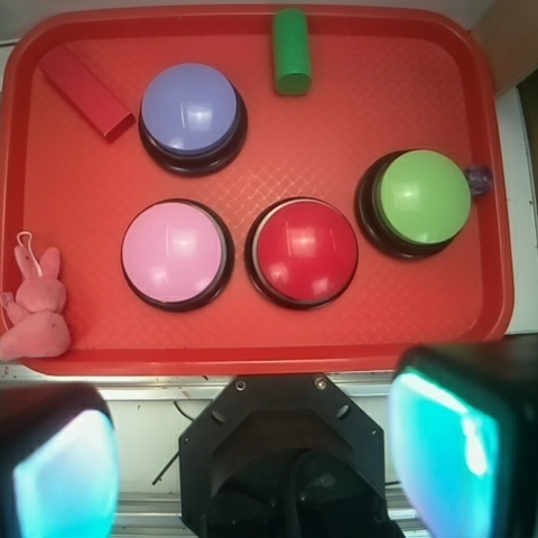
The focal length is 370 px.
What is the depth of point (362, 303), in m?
0.30
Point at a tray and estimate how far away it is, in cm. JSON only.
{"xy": [250, 349], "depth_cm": 29.8}
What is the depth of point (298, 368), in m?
0.28
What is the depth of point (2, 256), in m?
0.29
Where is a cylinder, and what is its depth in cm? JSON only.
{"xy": [293, 50], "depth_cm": 29.3}
